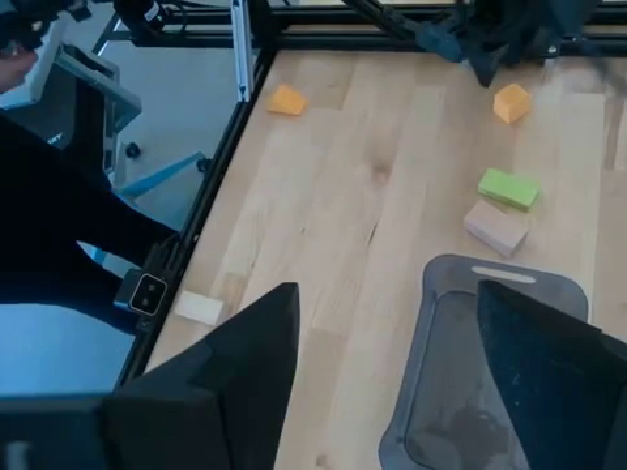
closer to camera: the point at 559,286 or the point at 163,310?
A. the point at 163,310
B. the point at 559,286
B
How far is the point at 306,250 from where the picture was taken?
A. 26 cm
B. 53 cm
B
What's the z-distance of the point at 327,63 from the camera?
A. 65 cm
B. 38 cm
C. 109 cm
A
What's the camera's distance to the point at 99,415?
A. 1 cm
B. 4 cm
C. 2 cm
B
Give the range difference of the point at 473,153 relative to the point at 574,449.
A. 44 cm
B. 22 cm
A
